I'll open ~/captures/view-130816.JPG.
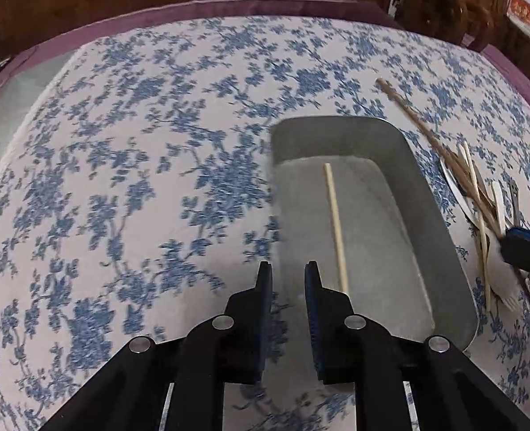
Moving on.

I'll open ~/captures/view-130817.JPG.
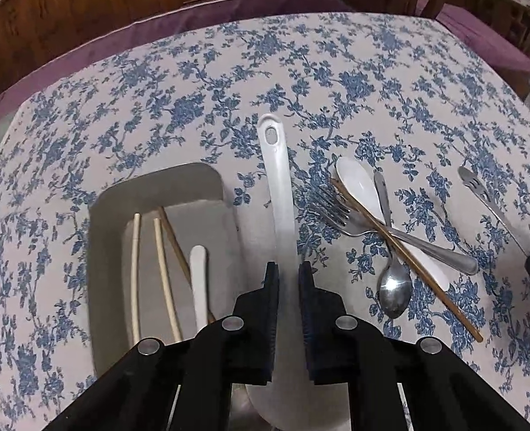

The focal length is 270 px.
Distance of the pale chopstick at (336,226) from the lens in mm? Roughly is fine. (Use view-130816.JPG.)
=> around 226 mm
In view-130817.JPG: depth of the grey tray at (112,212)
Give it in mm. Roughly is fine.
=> around 223 mm
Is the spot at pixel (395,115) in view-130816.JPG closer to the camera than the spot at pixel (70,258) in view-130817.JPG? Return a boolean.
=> false
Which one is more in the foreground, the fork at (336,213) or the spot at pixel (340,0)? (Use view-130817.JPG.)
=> the fork at (336,213)
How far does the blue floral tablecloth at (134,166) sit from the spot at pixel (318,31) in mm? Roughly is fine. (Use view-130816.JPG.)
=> around 416 mm
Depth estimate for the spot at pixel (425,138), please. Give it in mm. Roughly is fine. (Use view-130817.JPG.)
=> around 276 mm
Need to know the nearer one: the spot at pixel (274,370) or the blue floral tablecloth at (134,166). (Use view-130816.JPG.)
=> the spot at pixel (274,370)
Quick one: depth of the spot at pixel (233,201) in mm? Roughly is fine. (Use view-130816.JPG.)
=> around 241 mm
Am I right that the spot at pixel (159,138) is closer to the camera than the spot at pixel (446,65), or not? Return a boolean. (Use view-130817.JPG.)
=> true
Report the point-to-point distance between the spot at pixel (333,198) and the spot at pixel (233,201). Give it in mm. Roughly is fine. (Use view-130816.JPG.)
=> around 90 mm
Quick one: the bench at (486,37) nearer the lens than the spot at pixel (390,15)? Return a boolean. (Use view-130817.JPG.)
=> false
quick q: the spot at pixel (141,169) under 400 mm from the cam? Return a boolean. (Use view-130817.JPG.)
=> true
